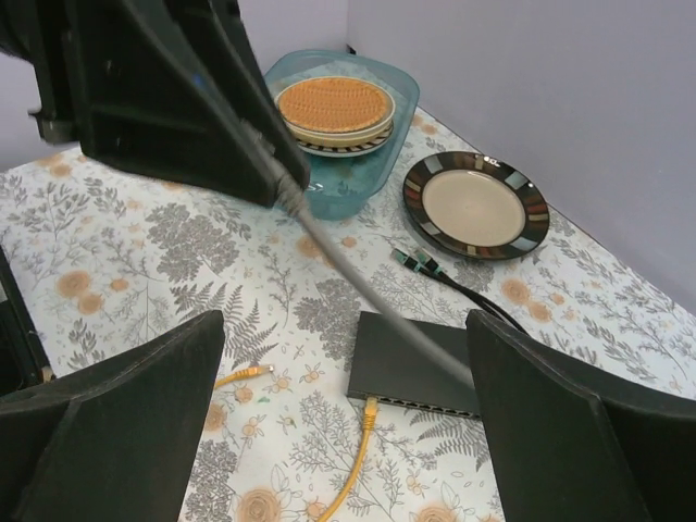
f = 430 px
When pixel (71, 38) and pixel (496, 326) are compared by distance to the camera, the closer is pixel (496, 326).
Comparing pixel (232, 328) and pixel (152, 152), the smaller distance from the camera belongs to pixel (152, 152).
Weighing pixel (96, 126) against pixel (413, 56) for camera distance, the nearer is pixel (96, 126).
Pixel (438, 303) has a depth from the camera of 55.9 cm.
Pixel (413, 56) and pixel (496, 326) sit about 79.5 cm from each other.
